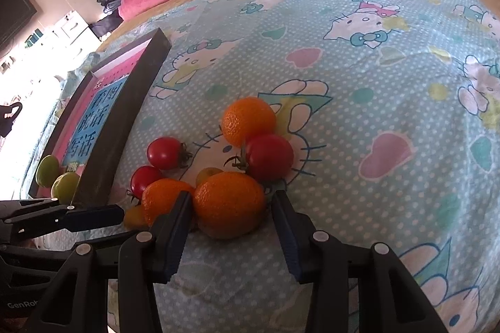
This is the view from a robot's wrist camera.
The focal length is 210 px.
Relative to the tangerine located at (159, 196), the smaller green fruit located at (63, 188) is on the left in the image.
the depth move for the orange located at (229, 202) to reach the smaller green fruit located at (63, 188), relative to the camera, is farther
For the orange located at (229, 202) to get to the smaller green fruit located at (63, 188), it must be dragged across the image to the left.
